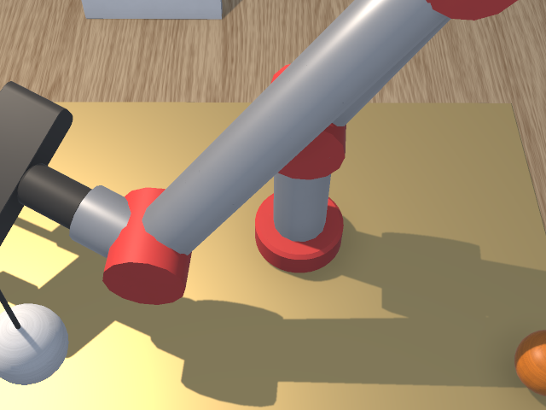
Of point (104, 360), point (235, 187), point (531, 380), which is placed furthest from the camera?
point (104, 360)

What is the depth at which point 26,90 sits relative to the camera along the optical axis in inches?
27.91

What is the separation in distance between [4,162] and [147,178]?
9.06 inches

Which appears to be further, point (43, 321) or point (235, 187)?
point (235, 187)

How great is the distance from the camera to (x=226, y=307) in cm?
80.1

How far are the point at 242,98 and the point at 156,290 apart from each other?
1245 mm

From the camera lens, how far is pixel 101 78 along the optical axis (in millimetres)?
1911

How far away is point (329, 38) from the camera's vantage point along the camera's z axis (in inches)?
22.17

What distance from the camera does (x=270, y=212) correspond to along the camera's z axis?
831 mm

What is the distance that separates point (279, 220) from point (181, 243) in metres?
0.166

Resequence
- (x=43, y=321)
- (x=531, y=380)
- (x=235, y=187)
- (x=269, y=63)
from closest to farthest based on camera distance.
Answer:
(x=43, y=321)
(x=235, y=187)
(x=531, y=380)
(x=269, y=63)

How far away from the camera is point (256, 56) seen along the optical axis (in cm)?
196.3

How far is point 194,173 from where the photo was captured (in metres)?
0.632

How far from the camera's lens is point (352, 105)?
637mm

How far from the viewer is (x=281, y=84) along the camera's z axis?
0.586 meters

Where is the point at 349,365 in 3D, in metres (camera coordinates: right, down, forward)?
(0.078, 0.163, 0.763)

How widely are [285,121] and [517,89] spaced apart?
1469 mm

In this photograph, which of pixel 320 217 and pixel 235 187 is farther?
pixel 320 217

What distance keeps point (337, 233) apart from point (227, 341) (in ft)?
0.542

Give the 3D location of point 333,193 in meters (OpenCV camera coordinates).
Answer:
(0.072, -0.014, 0.892)

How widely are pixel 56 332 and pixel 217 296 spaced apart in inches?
11.83

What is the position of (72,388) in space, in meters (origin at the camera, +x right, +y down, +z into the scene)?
(-0.200, 0.182, 0.746)
